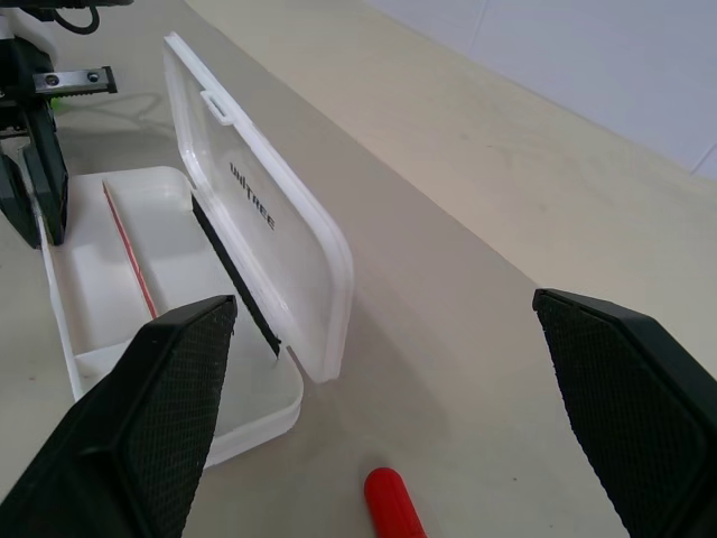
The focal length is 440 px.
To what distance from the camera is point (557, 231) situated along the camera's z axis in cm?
36.2

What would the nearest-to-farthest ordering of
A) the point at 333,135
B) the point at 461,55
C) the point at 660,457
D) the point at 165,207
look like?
the point at 660,457, the point at 165,207, the point at 333,135, the point at 461,55

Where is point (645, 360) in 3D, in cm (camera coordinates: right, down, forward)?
(4.4, 1.4, 6.6)

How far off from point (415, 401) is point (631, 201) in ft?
1.122

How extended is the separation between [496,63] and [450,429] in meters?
0.552

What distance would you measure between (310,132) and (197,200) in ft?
0.527

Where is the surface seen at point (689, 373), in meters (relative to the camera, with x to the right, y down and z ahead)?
(0.048, 0.015, 0.062)

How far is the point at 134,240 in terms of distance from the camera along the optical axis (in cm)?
26.4

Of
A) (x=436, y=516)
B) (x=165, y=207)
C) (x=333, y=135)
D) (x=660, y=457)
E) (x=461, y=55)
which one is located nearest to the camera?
(x=660, y=457)

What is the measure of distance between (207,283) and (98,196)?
0.100 meters

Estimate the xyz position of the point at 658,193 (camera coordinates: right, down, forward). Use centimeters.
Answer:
(31.2, -7.7, 44.5)

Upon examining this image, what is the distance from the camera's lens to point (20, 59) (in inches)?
8.60

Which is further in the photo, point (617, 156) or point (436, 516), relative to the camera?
point (617, 156)

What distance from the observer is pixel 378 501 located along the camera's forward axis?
17.9 centimetres

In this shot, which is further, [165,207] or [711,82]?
[711,82]

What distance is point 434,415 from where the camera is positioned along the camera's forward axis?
0.705ft

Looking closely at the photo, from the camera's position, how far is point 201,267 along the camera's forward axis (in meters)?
0.258

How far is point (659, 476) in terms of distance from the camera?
0.203 feet

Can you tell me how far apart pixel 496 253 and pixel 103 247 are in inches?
10.23

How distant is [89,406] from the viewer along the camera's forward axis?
0.195 feet

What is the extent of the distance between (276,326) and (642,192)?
0.413 metres

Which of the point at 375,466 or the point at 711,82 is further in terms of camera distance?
the point at 711,82

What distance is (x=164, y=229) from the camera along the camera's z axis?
0.275 metres
